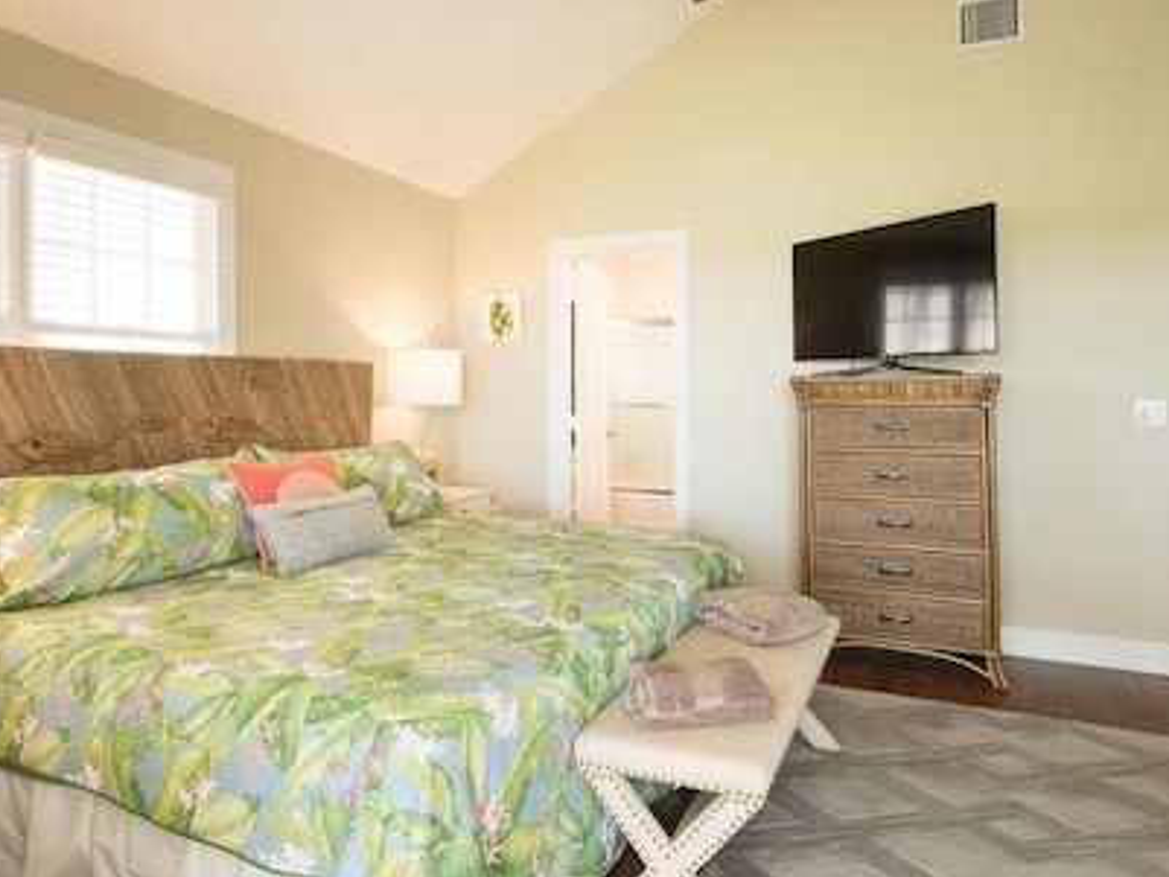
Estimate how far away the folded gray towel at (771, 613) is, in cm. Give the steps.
Endpoints: (694, 608), (827, 627)
Real span ≈ 40.8 cm
Span in pixels = √((827 - 694)² + (627 - 608)²) = 134 px
Focal length ≈ 750 px
Distance from the camera = focal length · real span / span in pixels = 750 · 40.8 / 134 = 228.4 cm
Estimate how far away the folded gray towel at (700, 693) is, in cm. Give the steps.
Endpoints: (623, 697), (771, 690)
Real span ≈ 33.8 cm
Span in pixels = √((771 - 623)² + (697 - 690)²) = 148 px
Distance from the camera = focal length · real span / span in pixels = 750 · 33.8 / 148 = 171.3 cm
